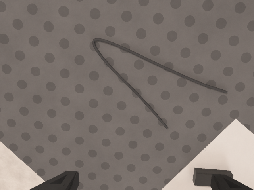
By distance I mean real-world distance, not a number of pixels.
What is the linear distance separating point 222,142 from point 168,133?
0.09 meters

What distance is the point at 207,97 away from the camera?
12.59 inches

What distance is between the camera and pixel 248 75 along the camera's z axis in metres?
0.31

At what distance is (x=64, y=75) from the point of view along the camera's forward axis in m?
0.33

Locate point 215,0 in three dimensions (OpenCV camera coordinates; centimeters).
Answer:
(11.6, -12.5, 28.4)

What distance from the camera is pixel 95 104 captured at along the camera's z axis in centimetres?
33.5

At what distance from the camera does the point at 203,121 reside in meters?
0.33

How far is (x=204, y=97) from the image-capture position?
32.0 cm

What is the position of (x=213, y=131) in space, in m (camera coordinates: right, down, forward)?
(0.133, 0.056, 0.334)

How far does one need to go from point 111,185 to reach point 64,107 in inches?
6.10

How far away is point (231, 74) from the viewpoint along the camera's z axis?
30.8 cm

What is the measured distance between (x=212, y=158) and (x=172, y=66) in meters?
0.16

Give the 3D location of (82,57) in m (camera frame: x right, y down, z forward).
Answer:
(-0.063, -0.054, 0.317)

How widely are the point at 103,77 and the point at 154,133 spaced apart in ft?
0.38

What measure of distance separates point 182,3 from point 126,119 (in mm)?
183

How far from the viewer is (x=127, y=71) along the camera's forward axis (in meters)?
0.32

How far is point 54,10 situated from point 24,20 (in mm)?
44

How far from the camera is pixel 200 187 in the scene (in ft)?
1.19
